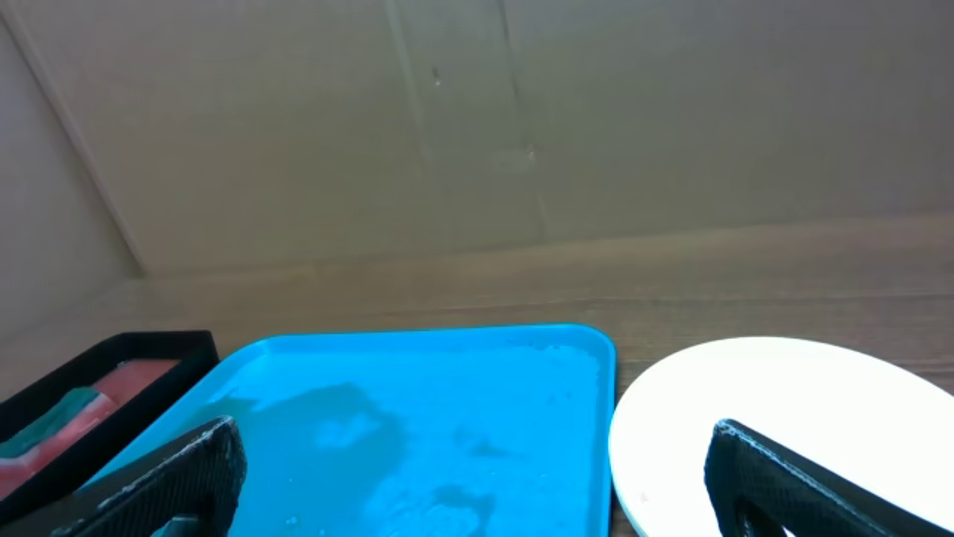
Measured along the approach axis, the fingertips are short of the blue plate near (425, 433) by 20.8 cm.
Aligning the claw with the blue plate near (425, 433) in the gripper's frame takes 3.7 cm left and 19.5 cm down.
